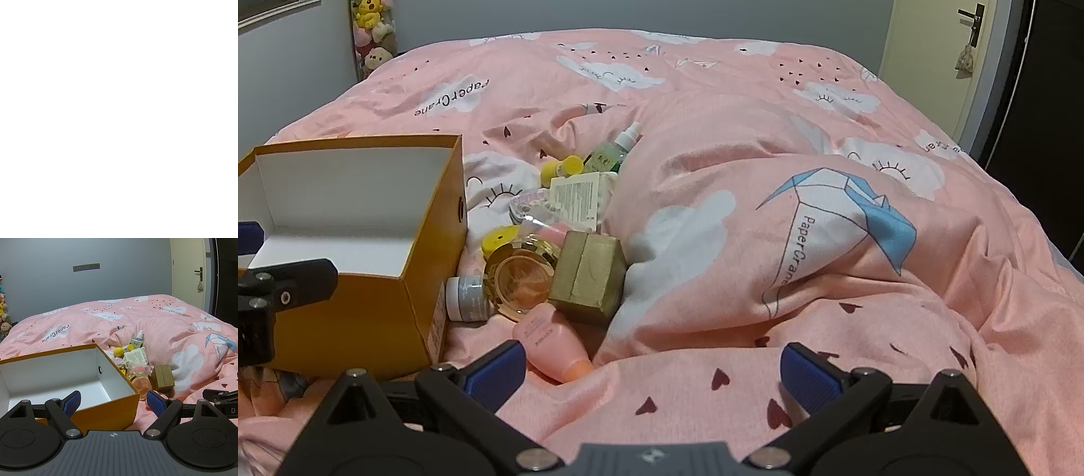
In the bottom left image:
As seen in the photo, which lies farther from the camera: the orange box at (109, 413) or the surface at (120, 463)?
The orange box at (109, 413) is further.
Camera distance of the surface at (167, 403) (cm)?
I'd estimate 10.3 cm.
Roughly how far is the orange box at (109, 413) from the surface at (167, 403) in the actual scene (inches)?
approx 4.8 in
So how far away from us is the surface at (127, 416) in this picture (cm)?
22.7 cm.
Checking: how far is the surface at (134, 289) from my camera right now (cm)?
Around 215.1 cm.
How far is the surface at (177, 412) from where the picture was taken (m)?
I'd say 0.078 m.
